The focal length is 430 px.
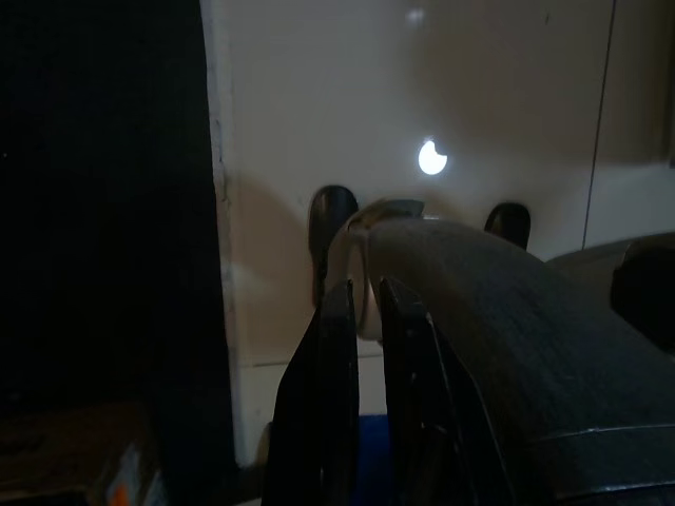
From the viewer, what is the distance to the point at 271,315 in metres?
0.64

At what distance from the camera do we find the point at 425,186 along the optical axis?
0.63m

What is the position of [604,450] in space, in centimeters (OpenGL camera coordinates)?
(5.5, -4.2, -9.0)

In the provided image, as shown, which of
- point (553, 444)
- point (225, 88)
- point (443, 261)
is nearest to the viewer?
point (553, 444)

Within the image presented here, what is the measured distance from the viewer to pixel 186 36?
543 mm

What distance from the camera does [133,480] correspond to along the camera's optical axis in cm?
56.5

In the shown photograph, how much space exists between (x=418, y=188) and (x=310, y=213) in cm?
16.0

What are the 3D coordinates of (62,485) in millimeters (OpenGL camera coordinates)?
(-318, -267, -492)

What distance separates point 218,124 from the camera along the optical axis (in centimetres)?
57.4

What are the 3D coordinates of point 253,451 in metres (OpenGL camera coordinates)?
(-0.139, -0.317, -0.681)

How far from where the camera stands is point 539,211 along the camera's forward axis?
2.203ft

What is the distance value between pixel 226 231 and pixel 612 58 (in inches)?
24.39

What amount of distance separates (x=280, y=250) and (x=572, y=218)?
1.517 ft

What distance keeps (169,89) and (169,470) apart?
55.9 centimetres

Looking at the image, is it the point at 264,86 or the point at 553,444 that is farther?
the point at 264,86

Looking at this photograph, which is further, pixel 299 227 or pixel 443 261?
pixel 299 227

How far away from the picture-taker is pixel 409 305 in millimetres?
90

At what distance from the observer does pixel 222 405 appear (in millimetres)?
656

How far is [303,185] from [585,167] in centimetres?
44.2

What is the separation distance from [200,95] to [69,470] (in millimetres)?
491

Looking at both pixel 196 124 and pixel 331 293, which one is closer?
pixel 331 293

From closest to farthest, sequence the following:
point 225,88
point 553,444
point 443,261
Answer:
point 553,444, point 443,261, point 225,88

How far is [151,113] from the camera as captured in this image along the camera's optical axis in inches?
21.91
